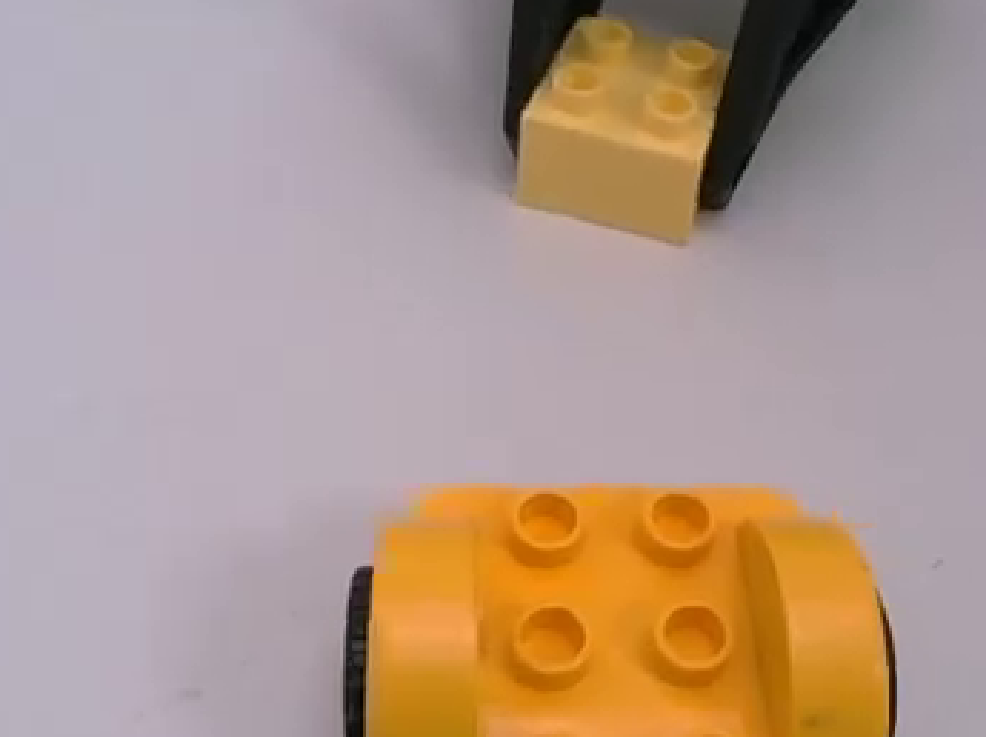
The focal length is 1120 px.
nearer of the block seen at 618,121 and the yellow rectangular plastic brick seen at 624,701 = the yellow rectangular plastic brick
Distance (the yellow rectangular plastic brick seen at 624,701, the block seen at 618,121) = 10.9 centimetres
width (the block seen at 618,121) = 3.2 centimetres
